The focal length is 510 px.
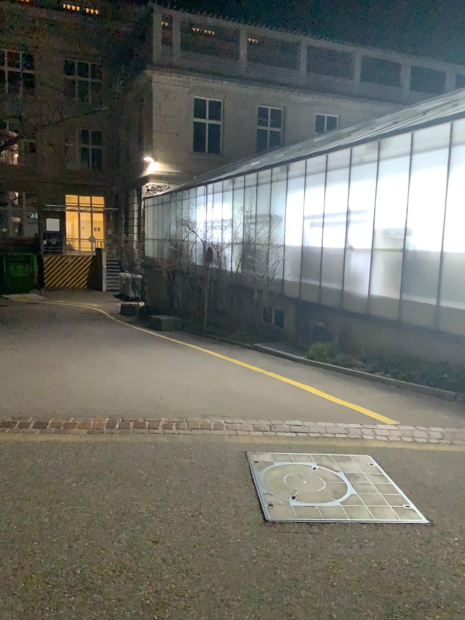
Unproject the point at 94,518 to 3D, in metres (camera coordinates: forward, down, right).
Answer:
(3.17, 1.33, -0.85)

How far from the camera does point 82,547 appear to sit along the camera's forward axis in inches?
113

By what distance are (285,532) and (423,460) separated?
5.87 ft

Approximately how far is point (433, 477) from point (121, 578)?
258cm

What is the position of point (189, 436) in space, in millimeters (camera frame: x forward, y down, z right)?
(4629, 1195, -384)

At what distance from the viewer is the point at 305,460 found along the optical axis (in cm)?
421

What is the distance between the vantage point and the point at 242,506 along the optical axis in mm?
3424

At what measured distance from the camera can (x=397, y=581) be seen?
2.72 meters

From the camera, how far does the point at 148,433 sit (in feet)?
15.1

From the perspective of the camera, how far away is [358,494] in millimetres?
3658

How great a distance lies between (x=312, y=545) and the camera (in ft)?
9.86

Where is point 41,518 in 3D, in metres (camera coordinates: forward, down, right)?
(3.14, 1.32, -1.16)

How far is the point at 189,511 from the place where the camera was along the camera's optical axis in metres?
3.32

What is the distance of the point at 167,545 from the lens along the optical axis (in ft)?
9.63
